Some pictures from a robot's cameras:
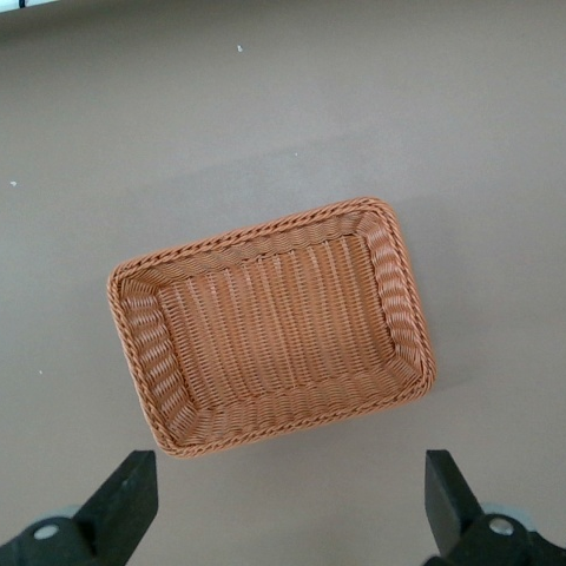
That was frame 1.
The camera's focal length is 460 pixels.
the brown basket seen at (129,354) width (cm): 24.0
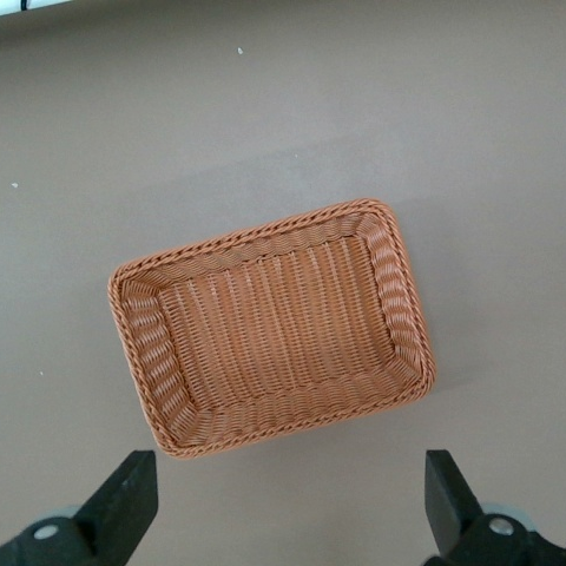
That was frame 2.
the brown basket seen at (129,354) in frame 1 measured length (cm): 34.1
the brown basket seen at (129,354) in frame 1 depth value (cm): 52.7
